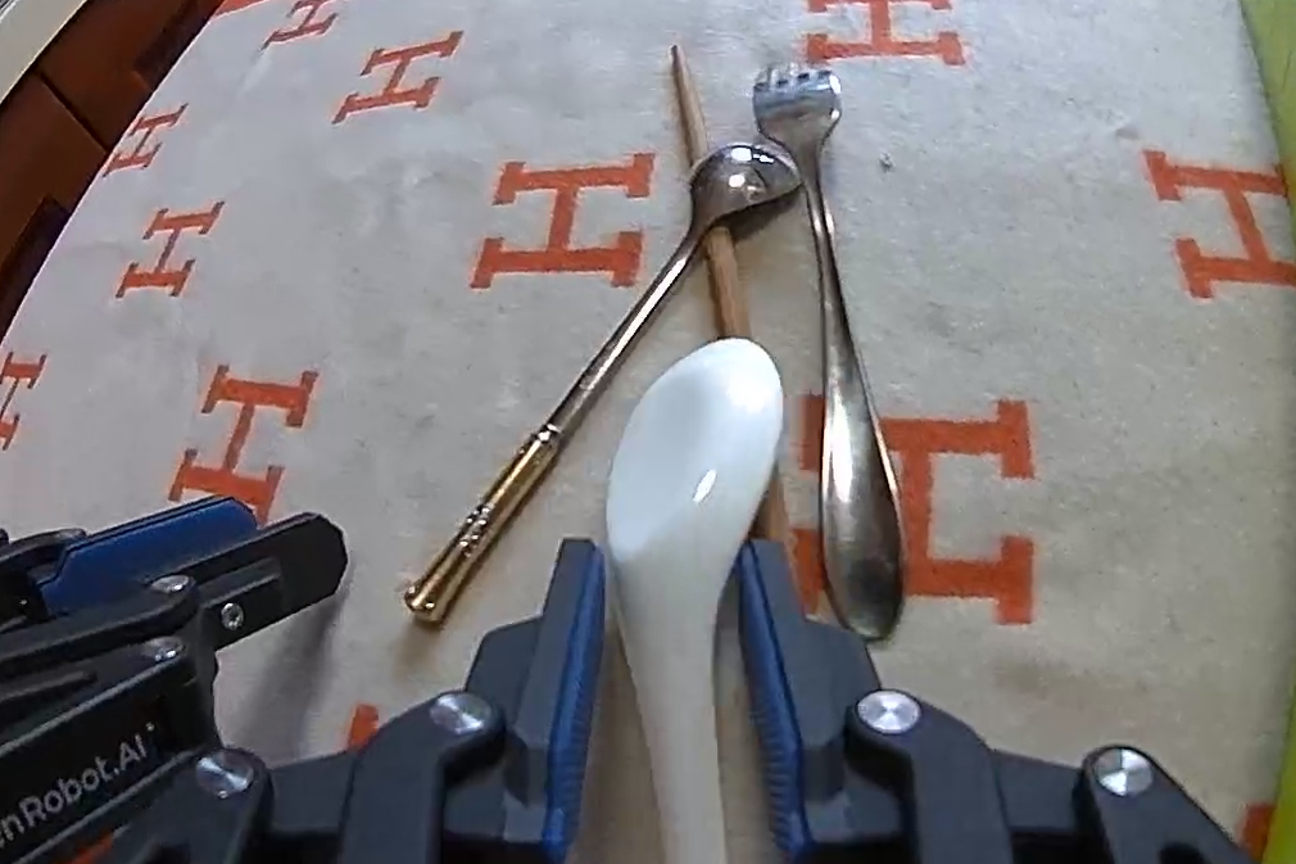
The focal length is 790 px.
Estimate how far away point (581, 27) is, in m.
0.250
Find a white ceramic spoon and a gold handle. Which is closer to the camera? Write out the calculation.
White ceramic spoon: pixel (690, 473), depth ≈ 12.8 cm
Gold handle: pixel (506, 496), depth ≈ 15.9 cm
Compare the depths: 12.8 < 15.9
Answer: white ceramic spoon
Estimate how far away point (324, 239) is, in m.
0.227
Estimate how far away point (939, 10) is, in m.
0.211
